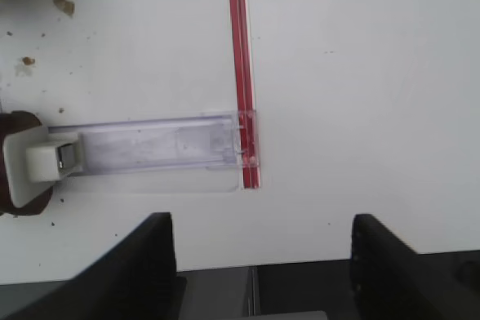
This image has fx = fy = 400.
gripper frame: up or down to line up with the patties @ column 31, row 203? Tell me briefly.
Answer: You'd move down.
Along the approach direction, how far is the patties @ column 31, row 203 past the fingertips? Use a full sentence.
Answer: Depth-wise, along the approach, the patties @ column 31, row 203 lies in front of the fingers by 10.3 cm.
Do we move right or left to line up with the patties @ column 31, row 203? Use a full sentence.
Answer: To reach the patties @ column 31, row 203, the hand has to go left.
